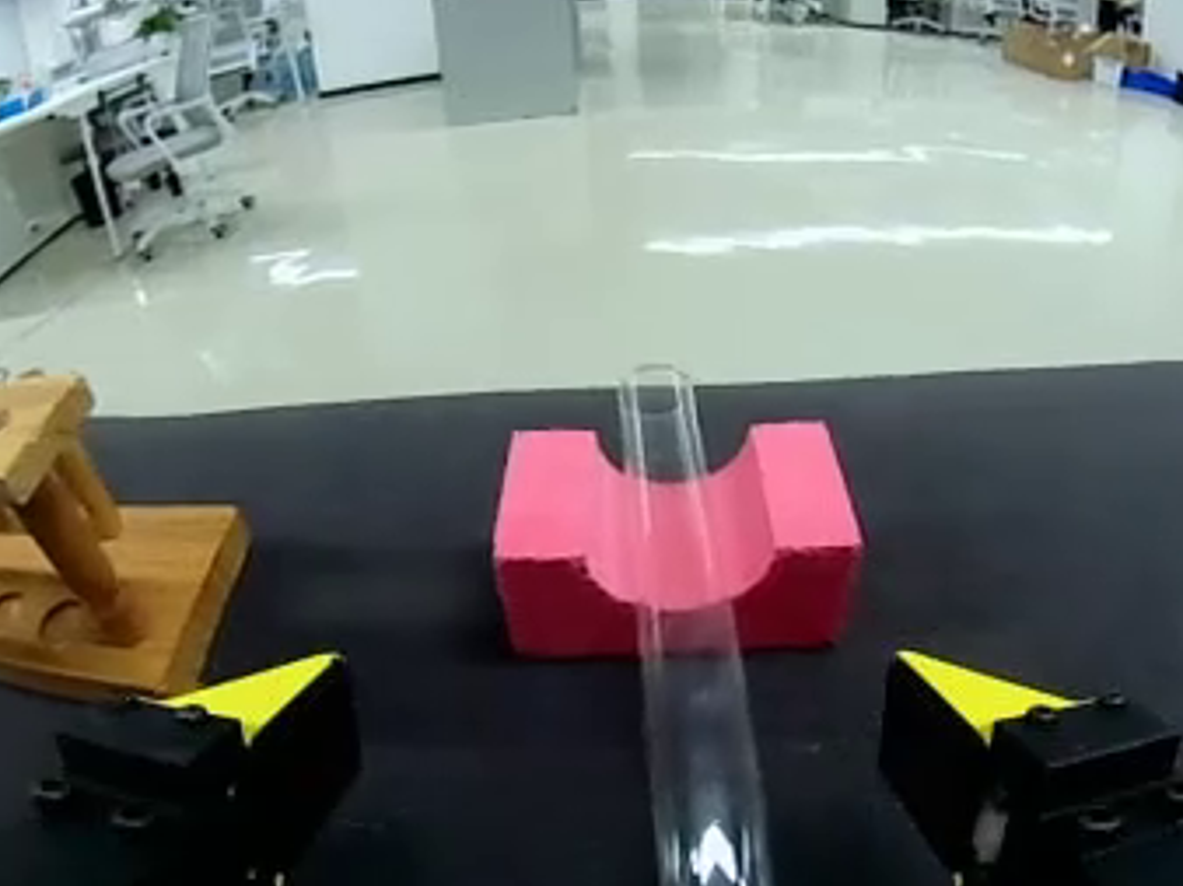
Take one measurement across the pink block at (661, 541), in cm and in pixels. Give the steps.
True size: about 7.7 cm
Edge pixels: (494, 546), (858, 536)
Apparent size = sqrt((858 - 494)^2 + (546 - 536)^2) = 364 px
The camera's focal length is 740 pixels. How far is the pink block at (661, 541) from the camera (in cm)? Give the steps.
Depth = focal length * true size / apparent size = 740 * 7.7 / 364 = 15.7 cm
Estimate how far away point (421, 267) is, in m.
2.268
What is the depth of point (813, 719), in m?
0.155
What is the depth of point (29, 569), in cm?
16.9
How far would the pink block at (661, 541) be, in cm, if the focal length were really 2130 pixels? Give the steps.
Depth = focal length * true size / apparent size = 2130 * 7.7 / 364 = 45.1 cm
